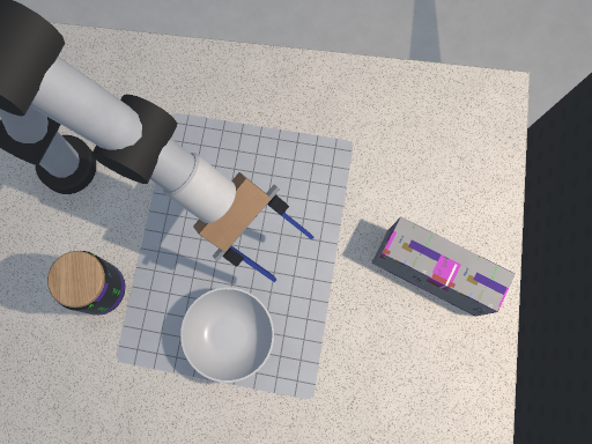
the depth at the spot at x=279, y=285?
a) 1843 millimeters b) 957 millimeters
b) 957 millimeters
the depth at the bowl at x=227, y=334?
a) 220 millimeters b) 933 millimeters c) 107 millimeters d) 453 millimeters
b) 933 millimeters
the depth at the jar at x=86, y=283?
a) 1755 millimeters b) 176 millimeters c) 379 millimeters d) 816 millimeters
d) 816 millimeters
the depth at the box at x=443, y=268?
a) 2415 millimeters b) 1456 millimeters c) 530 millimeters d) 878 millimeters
d) 878 millimeters
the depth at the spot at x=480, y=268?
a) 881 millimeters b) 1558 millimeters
a) 881 millimeters
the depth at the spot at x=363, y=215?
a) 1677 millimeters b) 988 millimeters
b) 988 millimeters
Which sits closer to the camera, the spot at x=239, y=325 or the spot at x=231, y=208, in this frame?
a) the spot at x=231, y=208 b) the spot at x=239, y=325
a) the spot at x=231, y=208
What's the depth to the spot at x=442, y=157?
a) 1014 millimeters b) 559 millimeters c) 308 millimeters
a) 1014 millimeters
